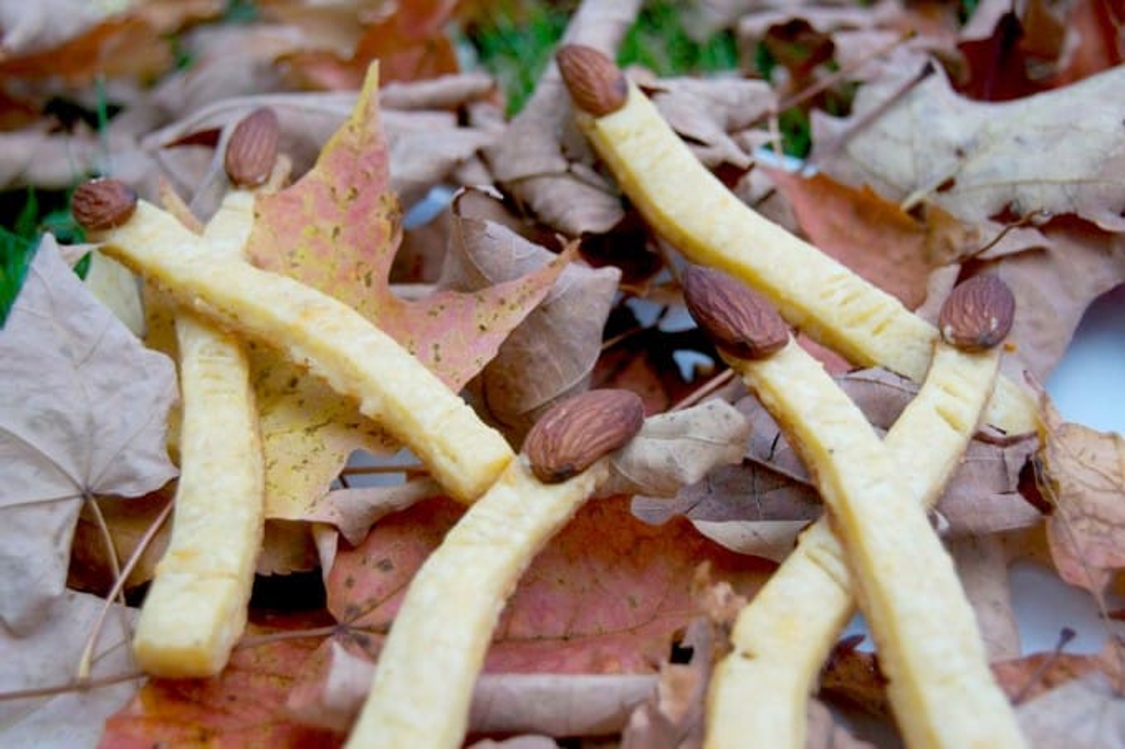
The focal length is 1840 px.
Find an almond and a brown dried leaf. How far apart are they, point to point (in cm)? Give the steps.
Almond: pixel (581, 432), depth ≈ 31.6 cm
Brown dried leaf: pixel (487, 703), depth ≈ 30.0 cm
Difference in the image plane ≈ 4.6 cm
Depth difference = 31.6 - 30.0 = 1.6 cm
Total distance = √(difference in the image plane² + depth difference²) = √(4.6² + 1.6²) = 4.9 cm
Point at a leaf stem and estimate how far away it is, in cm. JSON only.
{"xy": [118, 584], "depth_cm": 32.3}
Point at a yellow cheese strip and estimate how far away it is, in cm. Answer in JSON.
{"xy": [770, 253], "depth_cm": 36.0}
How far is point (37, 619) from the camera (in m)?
0.322
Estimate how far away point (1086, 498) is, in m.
0.329
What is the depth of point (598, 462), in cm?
31.9
